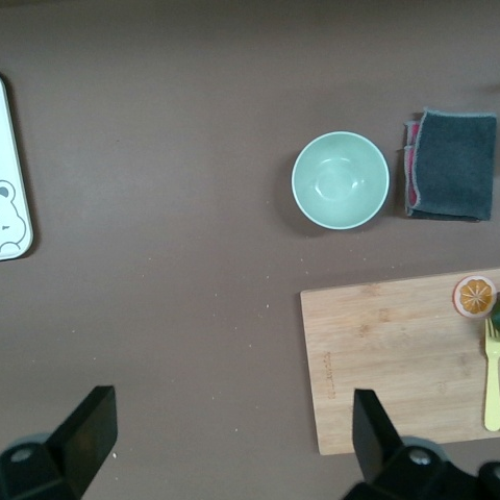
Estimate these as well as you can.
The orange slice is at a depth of 0.541 metres.
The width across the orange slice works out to 0.057 metres.
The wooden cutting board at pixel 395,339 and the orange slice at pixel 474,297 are 0.120 metres apart.
